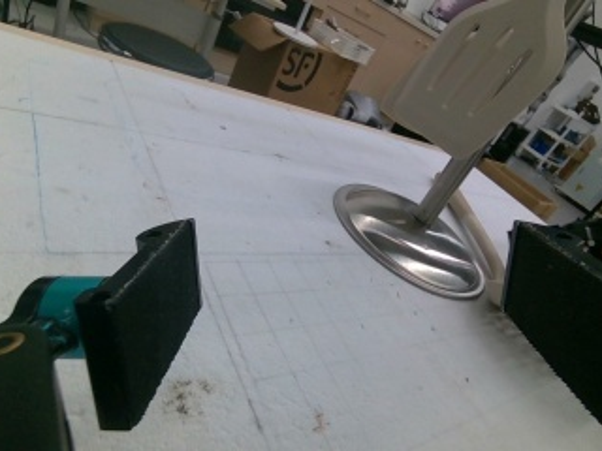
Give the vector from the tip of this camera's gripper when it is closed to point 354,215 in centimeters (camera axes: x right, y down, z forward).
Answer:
(3.0, -1.5, 21.4)

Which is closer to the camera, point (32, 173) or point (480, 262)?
point (32, 173)

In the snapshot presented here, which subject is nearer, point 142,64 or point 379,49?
point 142,64

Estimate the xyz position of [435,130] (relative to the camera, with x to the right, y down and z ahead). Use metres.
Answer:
(0.090, -0.064, 0.270)

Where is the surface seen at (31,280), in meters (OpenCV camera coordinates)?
(-0.106, 0.022, 0.162)

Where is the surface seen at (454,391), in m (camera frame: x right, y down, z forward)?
(0.083, 0.090, 0.217)

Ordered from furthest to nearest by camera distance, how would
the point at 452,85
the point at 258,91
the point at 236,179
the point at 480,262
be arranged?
the point at 258,91
the point at 480,262
the point at 236,179
the point at 452,85

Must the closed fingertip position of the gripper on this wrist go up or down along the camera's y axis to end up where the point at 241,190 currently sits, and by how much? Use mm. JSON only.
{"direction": "up", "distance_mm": 31}

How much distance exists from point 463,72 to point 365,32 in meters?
2.963

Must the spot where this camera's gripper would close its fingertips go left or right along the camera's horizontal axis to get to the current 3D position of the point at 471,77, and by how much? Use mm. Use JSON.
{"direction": "right", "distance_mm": 90}

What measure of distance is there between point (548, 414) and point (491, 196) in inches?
17.65

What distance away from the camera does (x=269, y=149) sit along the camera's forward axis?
0.375m

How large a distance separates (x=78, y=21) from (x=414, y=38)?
2.290 m

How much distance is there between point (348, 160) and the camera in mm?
448

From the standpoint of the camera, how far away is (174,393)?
150 millimetres

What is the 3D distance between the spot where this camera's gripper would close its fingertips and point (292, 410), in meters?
0.089

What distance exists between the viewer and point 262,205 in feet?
0.939

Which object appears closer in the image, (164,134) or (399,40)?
(164,134)

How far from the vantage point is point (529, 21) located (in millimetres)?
217

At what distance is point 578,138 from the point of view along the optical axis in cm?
471.0

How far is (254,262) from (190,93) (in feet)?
0.779

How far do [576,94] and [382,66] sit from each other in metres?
3.044

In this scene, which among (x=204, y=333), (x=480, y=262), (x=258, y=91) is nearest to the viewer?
(x=204, y=333)

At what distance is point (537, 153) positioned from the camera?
4.937 meters

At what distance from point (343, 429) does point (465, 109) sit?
0.200 meters

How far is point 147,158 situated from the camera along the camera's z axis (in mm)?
270

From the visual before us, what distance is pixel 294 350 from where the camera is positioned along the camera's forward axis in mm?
191
